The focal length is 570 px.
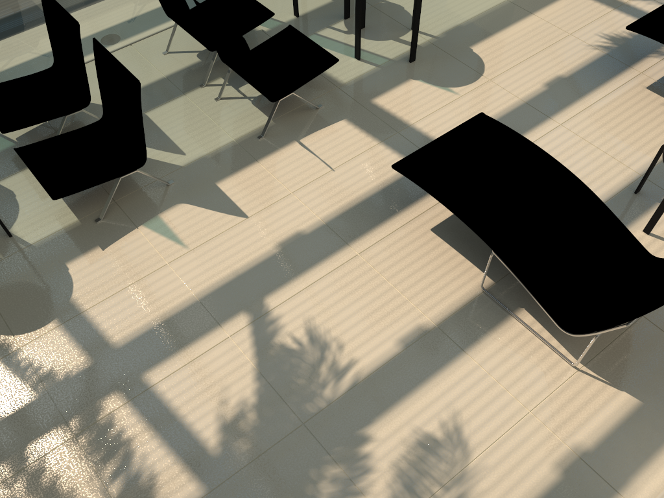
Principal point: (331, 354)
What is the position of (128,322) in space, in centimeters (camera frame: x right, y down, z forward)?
(-140, -22, 388)

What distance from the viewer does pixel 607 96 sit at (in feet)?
16.5

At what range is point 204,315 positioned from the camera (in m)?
3.90

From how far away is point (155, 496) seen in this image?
326cm

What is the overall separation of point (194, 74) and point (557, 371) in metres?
4.23

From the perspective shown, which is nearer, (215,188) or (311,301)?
(311,301)

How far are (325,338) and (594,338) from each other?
1653 mm

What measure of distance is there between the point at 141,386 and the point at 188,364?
0.33 meters

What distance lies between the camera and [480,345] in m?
3.73

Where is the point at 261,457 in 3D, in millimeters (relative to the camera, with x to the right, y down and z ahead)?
(-419, 614, 3364)

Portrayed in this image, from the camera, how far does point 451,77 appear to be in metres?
5.22

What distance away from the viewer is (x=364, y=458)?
3.35 metres

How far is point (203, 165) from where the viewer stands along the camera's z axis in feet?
15.3

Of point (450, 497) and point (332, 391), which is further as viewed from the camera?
point (332, 391)

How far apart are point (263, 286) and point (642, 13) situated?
4.96 m

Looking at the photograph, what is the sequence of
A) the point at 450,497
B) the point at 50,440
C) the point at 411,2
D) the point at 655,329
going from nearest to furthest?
1. the point at 450,497
2. the point at 50,440
3. the point at 655,329
4. the point at 411,2

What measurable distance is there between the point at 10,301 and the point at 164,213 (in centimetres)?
128

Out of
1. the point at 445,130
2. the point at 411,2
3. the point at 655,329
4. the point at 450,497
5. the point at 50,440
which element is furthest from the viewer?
the point at 411,2

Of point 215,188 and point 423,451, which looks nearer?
point 423,451

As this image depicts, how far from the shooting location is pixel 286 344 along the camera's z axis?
12.3ft

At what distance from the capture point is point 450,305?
390 cm

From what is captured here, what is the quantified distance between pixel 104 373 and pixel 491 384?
8.17 feet

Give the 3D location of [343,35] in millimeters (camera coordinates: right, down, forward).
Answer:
(112, -3148, 5592)
